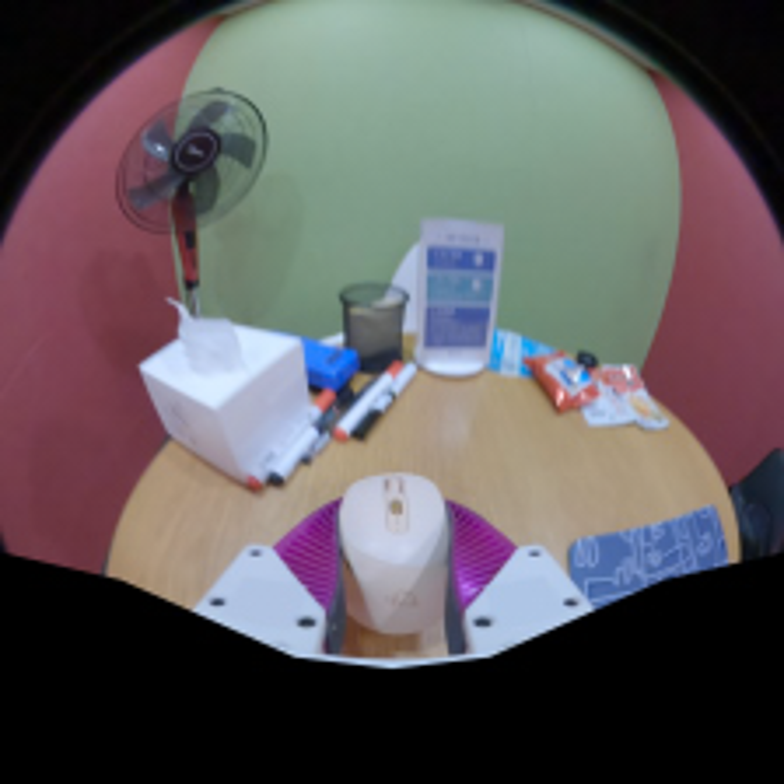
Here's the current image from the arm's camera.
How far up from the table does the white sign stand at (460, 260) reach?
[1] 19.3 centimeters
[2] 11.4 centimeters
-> 1
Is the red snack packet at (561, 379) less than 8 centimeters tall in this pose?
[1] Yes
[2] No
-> 1
